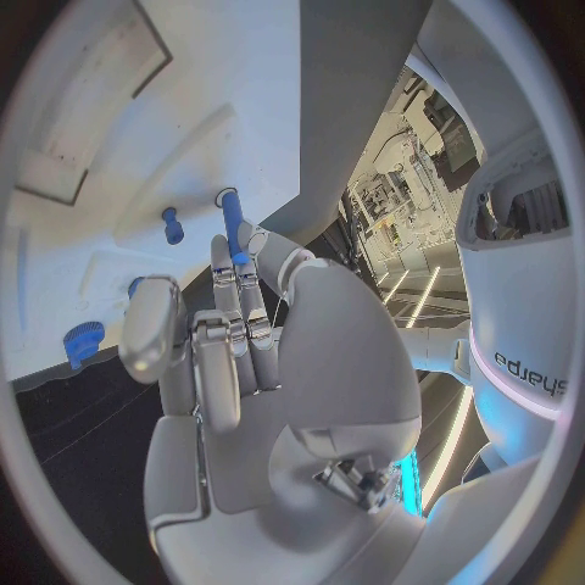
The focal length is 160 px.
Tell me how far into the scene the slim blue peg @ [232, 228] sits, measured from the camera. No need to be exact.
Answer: approximately 121 mm
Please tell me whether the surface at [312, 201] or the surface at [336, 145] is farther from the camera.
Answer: the surface at [312, 201]
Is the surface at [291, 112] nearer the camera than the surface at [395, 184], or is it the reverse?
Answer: the surface at [291, 112]
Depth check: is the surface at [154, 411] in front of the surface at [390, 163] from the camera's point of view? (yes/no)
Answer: yes
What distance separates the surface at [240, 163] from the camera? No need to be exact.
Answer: approximately 115 mm
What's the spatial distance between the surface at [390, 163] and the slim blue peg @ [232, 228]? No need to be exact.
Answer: approximately 2981 mm
